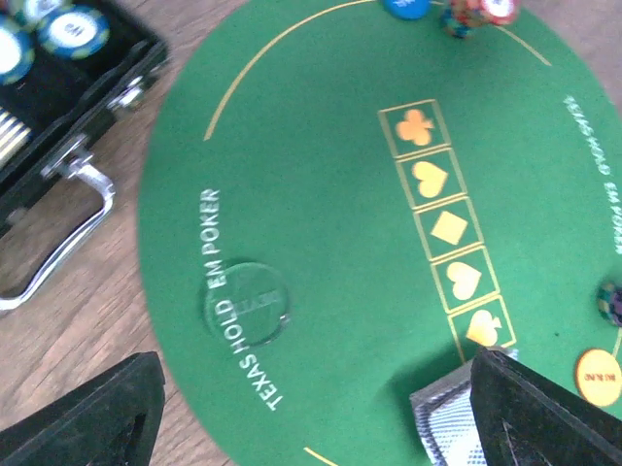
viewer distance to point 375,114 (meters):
0.321
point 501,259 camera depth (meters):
0.335
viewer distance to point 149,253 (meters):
0.263
